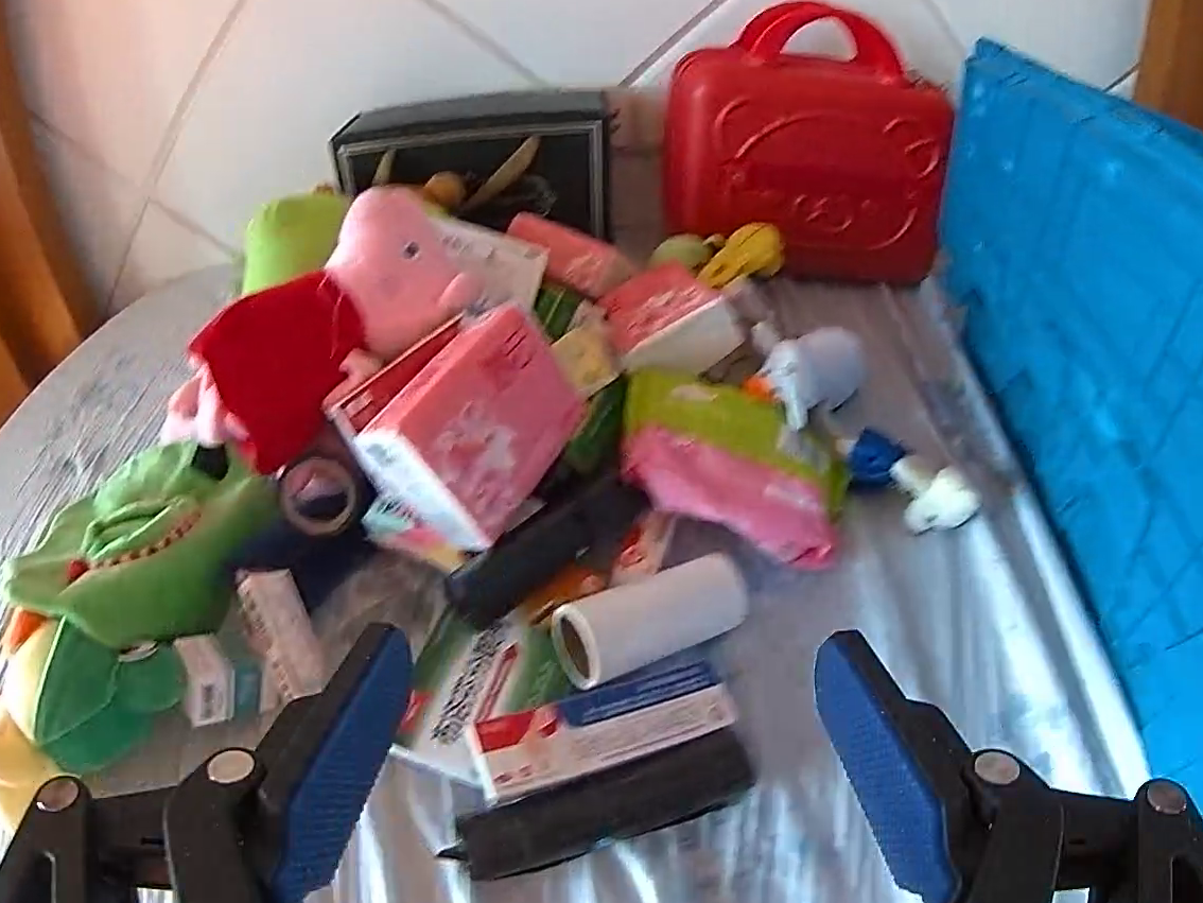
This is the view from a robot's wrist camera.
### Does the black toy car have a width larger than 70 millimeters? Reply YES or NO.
I can't tell, because I don't see any black toy car.

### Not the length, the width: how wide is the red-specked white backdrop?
I can't tell, because I don't see any red-specked white backdrop.

### white roll visible? Reply YES or NO.
YES.

